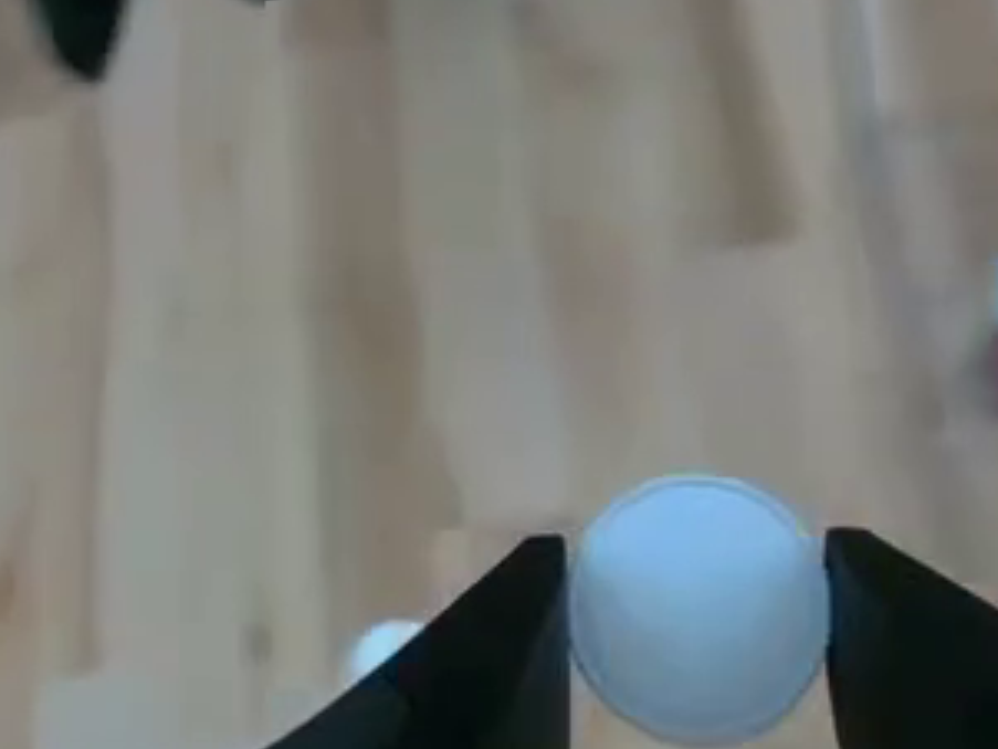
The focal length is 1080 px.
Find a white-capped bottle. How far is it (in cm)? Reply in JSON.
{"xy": [691, 611], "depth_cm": 10.2}
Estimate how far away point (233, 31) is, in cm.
41.5
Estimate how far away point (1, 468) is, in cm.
36.0
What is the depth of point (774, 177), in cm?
36.8
